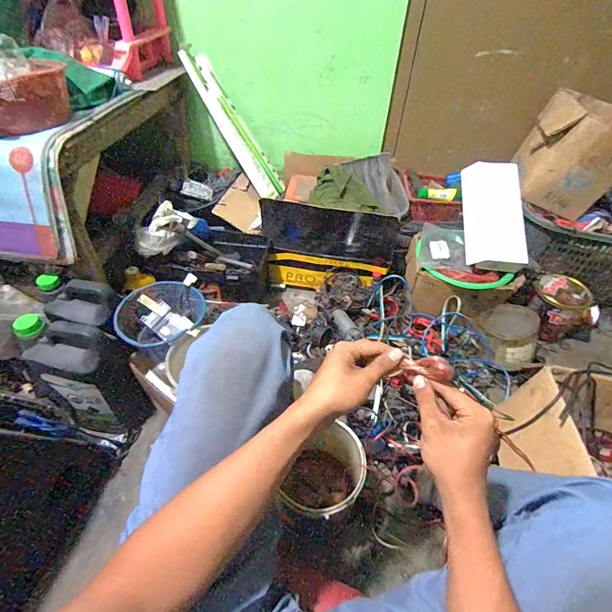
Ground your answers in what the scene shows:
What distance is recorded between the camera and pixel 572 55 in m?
1.045

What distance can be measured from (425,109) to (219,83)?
0.691 metres

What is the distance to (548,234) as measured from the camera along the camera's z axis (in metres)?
1.054

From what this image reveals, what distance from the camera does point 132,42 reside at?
948 millimetres

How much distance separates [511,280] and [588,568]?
814 millimetres

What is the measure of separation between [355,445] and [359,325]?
46.1 cm

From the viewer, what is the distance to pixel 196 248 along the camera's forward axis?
3.512ft

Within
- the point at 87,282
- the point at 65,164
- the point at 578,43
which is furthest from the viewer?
the point at 578,43

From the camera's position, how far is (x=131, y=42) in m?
0.948

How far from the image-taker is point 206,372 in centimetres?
46.9

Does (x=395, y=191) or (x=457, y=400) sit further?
(x=395, y=191)

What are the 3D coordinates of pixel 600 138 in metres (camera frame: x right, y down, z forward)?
(0.744, -0.424, 0.941)

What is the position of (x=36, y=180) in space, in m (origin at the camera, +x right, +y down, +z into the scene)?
(-0.553, -0.258, 0.730)

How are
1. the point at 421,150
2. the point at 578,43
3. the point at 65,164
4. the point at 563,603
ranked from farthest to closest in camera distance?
1. the point at 421,150
2. the point at 578,43
3. the point at 65,164
4. the point at 563,603

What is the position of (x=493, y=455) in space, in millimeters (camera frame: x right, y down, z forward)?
(405, 325, 808)

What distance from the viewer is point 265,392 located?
1.498 ft

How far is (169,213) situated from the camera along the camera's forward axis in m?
0.995

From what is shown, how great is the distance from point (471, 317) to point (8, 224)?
119.8 cm

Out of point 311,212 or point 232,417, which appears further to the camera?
point 311,212

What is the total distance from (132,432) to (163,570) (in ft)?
2.128

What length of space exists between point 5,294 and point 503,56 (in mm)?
1536

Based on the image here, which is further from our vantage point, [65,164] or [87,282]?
[87,282]

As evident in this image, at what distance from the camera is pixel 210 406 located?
448mm
